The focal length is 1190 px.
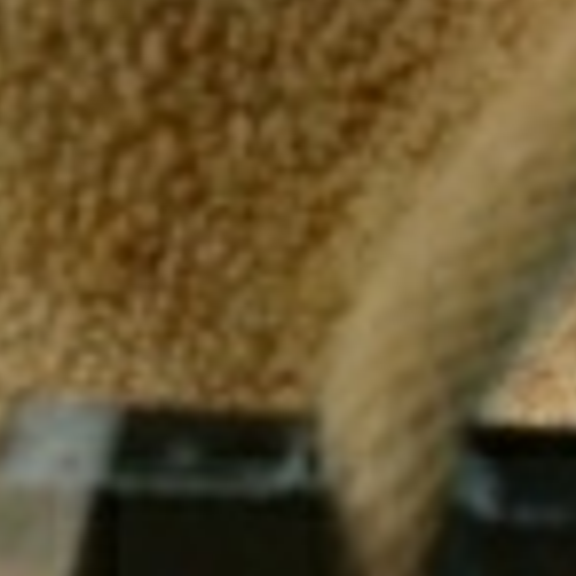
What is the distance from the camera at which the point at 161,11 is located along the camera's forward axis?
0.309ft

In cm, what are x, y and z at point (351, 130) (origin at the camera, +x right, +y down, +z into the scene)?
(0.5, -1.3, 10.2)

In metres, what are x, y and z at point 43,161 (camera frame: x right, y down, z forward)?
(-0.020, -0.011, 0.101)

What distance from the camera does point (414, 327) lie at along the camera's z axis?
0.273 ft

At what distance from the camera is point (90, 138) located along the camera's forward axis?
0.10 meters

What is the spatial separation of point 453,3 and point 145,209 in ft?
0.10

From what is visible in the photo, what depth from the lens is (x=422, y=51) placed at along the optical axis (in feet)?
0.30

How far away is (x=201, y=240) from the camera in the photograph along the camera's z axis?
0.10 metres

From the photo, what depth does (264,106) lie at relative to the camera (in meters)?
0.09

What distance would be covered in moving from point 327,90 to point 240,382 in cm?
4.3

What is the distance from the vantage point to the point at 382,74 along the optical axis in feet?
0.30

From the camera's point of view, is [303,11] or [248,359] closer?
[303,11]

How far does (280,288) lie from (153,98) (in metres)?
0.03

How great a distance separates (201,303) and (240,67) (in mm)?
32

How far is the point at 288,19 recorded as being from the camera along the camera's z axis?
0.292 ft

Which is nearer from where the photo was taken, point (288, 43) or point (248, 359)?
point (288, 43)

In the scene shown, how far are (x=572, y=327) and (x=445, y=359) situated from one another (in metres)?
0.04

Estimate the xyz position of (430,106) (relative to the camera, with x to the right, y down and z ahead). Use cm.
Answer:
(1.2, -1.5, 9.8)

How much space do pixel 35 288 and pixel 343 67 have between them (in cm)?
3.5

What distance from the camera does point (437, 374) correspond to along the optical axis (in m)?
0.08
